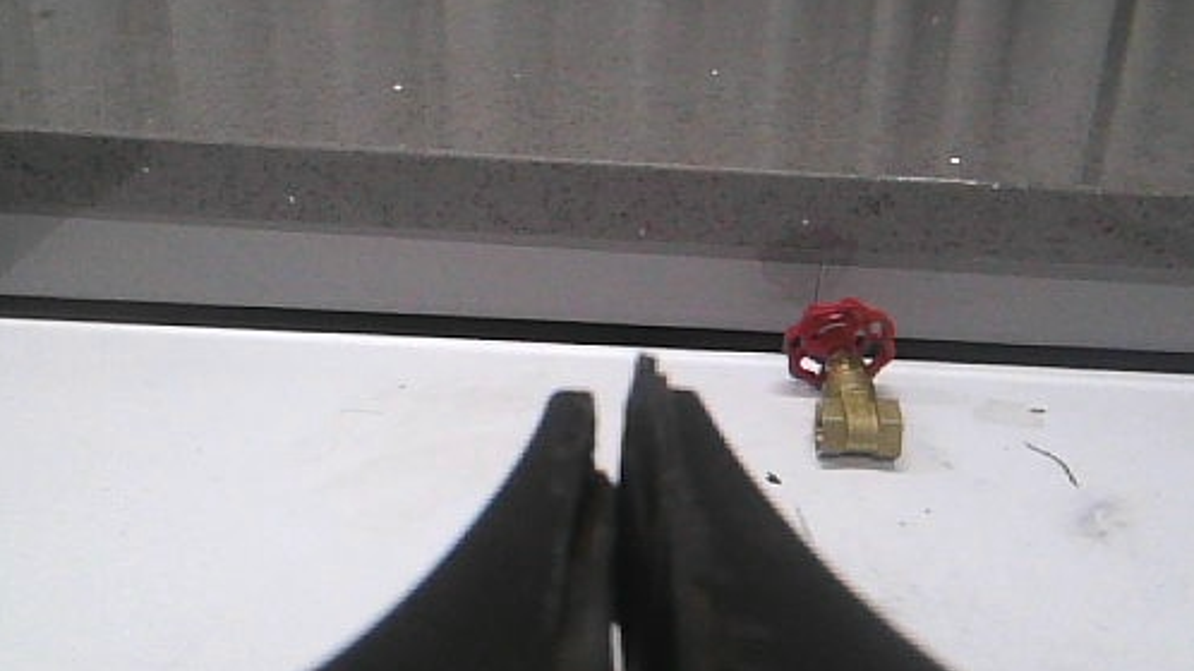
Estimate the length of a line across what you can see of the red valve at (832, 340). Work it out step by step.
Real span ≈ 5.1 cm
Endpoints: (784, 349), (895, 330)
Apparent span = sqrt((895 - 784)^2 + (349 - 330)^2) = 113 px
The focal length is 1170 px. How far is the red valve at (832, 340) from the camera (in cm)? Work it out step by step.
Distance = focal length * real span / apparent span = 1170 * 5.1 / 113 = 52.8 cm
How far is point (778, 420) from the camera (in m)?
0.525
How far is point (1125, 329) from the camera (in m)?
0.590
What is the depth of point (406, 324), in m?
0.594
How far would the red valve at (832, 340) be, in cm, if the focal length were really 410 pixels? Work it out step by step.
Distance = focal length * real span / apparent span = 410 * 5.1 / 113 = 18.5 cm
